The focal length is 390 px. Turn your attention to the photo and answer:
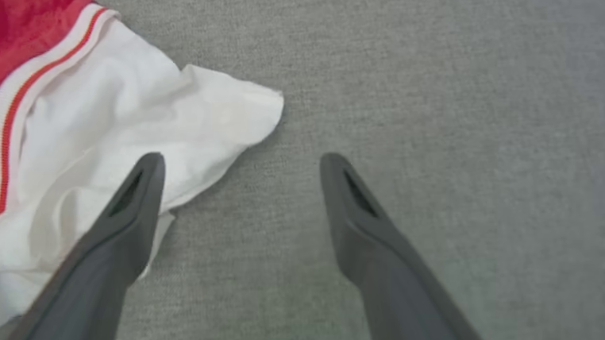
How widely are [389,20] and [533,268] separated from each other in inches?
4.69

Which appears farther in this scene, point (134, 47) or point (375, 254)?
point (134, 47)

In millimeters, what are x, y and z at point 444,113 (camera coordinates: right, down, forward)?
(60, -25, 177)

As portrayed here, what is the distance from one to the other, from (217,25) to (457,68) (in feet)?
0.36

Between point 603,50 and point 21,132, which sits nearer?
point 21,132

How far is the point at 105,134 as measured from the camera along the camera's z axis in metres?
0.14

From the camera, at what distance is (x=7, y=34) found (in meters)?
0.15

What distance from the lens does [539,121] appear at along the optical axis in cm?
18.1

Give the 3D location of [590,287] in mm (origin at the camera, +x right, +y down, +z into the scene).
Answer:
(106, 43, 164)

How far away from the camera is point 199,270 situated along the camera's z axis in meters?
0.15

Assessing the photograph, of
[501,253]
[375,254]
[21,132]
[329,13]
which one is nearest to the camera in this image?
[375,254]

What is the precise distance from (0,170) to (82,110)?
3.8 centimetres

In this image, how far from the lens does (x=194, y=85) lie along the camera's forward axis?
0.509ft

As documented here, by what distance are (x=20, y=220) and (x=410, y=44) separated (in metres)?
0.18

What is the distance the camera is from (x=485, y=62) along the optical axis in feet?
0.61

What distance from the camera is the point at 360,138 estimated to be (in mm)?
169

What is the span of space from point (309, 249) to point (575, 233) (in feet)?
0.34

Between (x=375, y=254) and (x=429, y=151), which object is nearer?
(x=375, y=254)

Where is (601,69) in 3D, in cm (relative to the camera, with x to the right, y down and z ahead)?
(13.5, -4.6, 19.4)

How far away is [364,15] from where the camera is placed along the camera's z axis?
0.19 meters

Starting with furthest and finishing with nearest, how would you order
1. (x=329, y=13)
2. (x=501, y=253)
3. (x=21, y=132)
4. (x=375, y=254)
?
(x=329, y=13) → (x=501, y=253) → (x=21, y=132) → (x=375, y=254)

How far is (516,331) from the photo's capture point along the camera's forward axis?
0.16 m

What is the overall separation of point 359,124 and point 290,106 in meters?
0.03
